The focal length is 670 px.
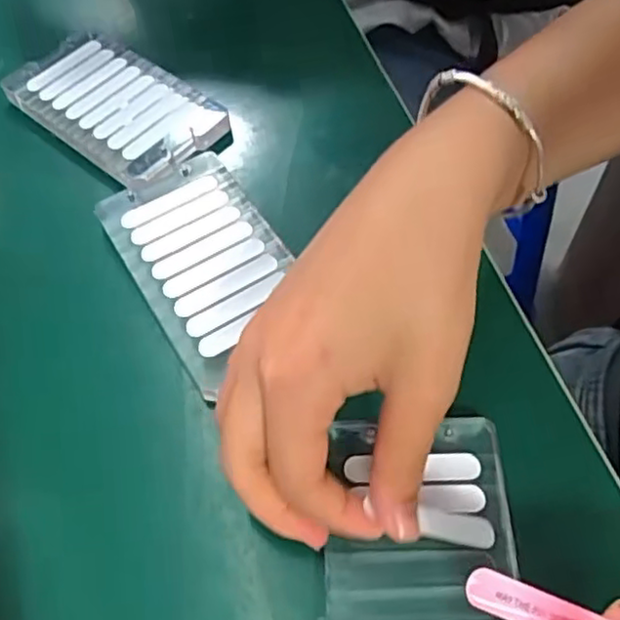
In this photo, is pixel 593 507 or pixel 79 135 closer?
pixel 593 507

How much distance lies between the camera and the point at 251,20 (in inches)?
16.53

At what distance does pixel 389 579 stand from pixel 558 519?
0.235 ft

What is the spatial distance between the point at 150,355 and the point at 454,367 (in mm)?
150

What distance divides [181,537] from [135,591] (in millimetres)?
25

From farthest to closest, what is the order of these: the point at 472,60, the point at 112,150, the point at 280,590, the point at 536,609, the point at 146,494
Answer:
the point at 472,60, the point at 112,150, the point at 146,494, the point at 280,590, the point at 536,609

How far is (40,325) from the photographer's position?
12.35 inches

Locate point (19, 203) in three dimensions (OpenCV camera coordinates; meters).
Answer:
(-0.152, -0.056, 0.348)

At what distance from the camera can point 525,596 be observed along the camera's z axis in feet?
0.590

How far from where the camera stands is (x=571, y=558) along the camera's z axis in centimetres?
24.9

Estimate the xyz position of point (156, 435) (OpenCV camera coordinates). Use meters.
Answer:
(-0.065, 0.054, 0.285)

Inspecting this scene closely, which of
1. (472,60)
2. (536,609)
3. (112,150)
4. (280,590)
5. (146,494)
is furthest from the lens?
(472,60)

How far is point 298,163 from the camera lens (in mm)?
353

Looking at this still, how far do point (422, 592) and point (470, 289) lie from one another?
4.28 inches

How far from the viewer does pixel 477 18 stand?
2.059 ft

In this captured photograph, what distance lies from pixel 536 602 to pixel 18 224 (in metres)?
0.292

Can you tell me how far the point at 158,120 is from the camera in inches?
14.23

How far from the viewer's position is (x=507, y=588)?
179mm

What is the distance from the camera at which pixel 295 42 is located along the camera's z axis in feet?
1.373

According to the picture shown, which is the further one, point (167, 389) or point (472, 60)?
point (472, 60)

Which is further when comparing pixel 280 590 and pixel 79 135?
pixel 79 135

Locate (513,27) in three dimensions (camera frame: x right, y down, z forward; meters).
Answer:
(0.195, -0.271, 0.638)

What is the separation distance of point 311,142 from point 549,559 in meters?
0.234
